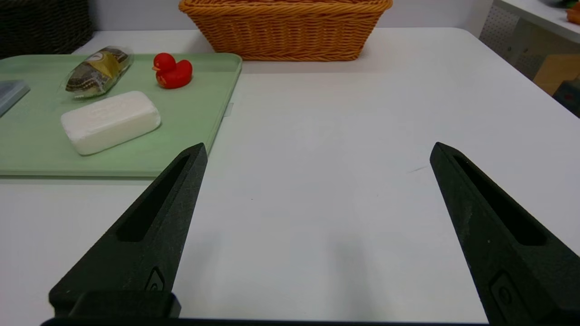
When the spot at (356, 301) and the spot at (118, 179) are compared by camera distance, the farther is the spot at (118, 179).
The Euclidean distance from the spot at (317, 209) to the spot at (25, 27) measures 52 centimeters.
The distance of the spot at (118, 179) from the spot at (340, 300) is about 22 centimeters.
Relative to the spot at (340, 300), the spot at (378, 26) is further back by 39 centimeters.
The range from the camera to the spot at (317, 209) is 24 centimeters.
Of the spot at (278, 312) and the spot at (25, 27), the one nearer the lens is the spot at (278, 312).
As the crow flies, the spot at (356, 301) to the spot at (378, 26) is 54 centimeters.
